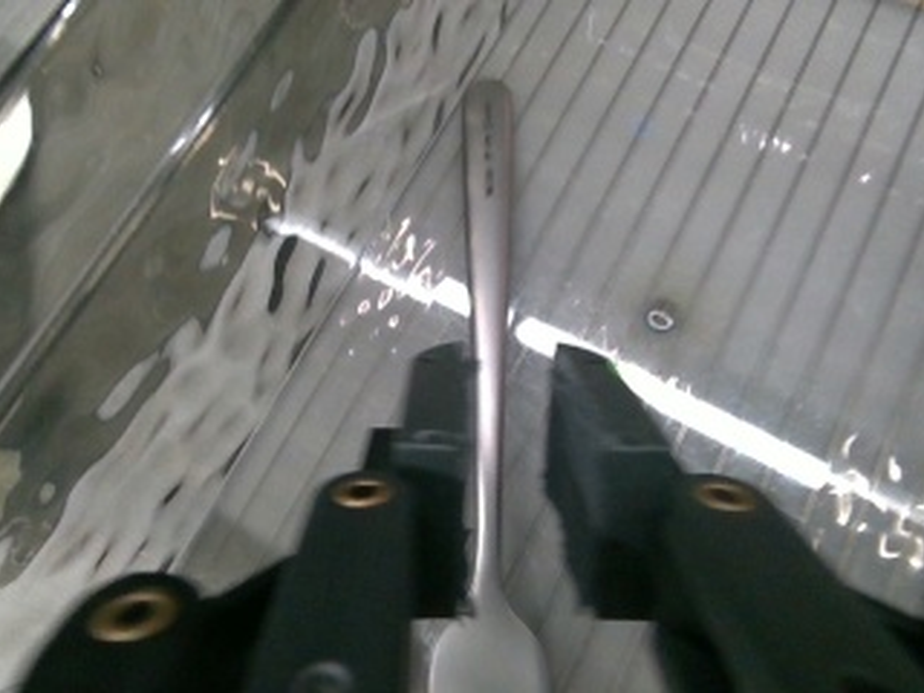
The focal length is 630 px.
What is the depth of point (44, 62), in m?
0.097
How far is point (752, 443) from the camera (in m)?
0.143
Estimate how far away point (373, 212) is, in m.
0.159
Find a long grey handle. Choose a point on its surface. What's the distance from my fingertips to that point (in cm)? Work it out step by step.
Where the fingertips would meet: pixel (493, 383), depth: about 11.2 cm
Long grey handle: pixel (489, 99), depth: about 17.1 cm
Forward = object depth - fingertip depth = 17.1 - 11.2 = 5.9 cm
Right of the fingertips: about 0.4 cm
Down from the fingertips: about -7.4 cm
Total distance = sqrt(forward^2 + right^2 + down^2) = sqrt(5.9^2 + 0.4^2 + (-7.4)^2) = 9.5 cm
